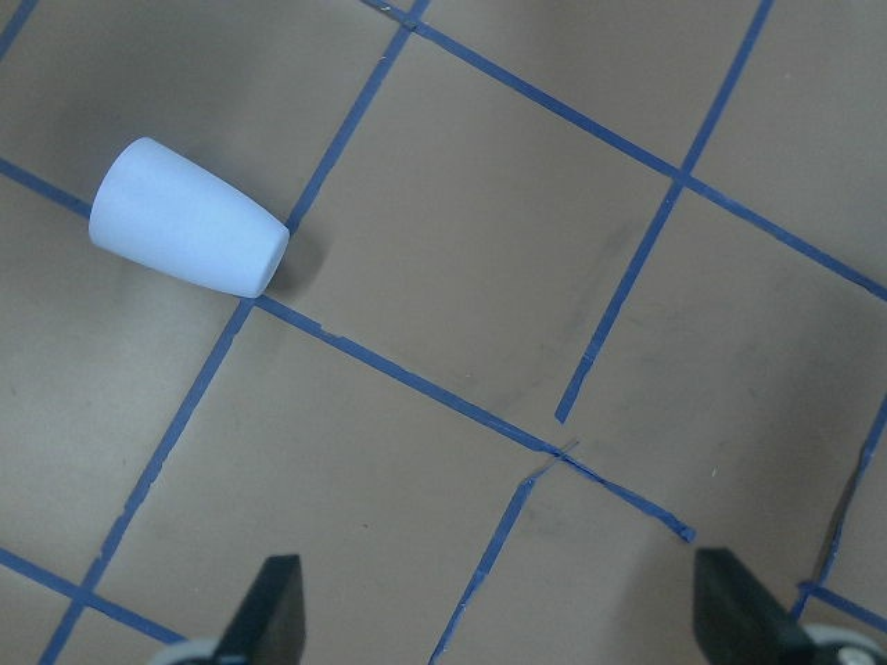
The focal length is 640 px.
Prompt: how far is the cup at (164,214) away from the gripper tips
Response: Around 32 centimetres.

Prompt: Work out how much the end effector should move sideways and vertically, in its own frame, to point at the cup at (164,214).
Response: Left: 19 centimetres, up: 11 centimetres.

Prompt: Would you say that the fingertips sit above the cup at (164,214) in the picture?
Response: No.

